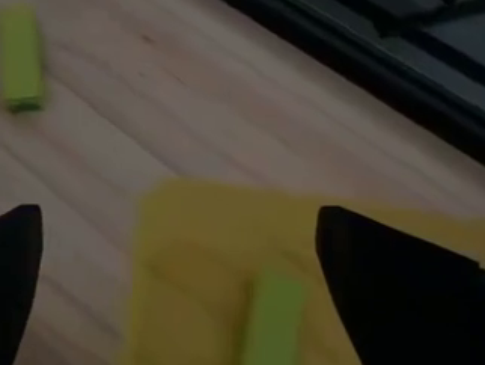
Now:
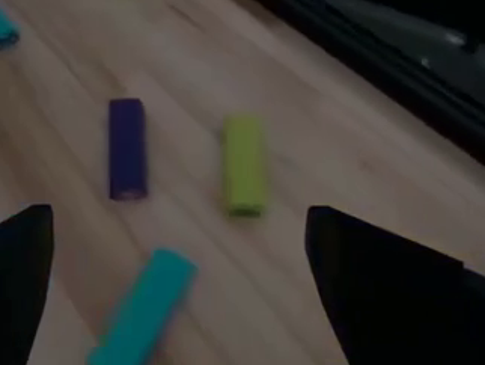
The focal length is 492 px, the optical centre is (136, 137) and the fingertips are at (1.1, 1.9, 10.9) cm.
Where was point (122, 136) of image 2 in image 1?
out of view
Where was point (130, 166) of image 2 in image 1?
out of view
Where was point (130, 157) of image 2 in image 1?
out of view
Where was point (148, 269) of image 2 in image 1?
out of view
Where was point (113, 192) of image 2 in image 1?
out of view
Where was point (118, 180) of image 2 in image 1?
out of view
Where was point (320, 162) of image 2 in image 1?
[102, 43]
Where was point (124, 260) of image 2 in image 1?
out of view
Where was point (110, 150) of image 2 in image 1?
out of view
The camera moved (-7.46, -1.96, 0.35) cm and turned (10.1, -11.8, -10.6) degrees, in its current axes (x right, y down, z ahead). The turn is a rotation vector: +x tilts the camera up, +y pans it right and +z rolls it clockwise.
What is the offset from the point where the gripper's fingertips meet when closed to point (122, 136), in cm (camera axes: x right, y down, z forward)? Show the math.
In image 1: out of view, so can't triangulate
Depth ~ 33.3 cm
Right of the camera = (x - centre x) * depth / focal length = (122 - 136) * 33.3 / 492 = -0.9 cm
Down from the camera = (y - centre y) * depth / focal length = (136 - 137) * 33.3 / 492 = -0.1 cm
Offset = (right, down, depth) - fingertips = (-0.9, -0.1, 33.3) - (1.1, 1.9, 10.9) = (-2.0, -2.0, 22.4) cm
Is that point where the fingertips would close? no
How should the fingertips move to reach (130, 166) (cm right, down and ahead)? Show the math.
In image 1: out of view, so can't triangulate
Depth ~ 31.9 cm
Right of the camera = (x - centre x) * depth / focal length = (130 - 136) * 31.9 / 492 = -0.4 cm
Down from the camera = (y - centre y) * depth / focal length = (166 - 137) * 31.9 / 492 = 1.9 cm
Offset = (right, down, depth) - fingertips = (-0.4, 1.9, 31.9) - (1.1, 1.9, 10.9) = (-1.5, 0.0, 21.0) cm
Is that point where the fingertips would close? no
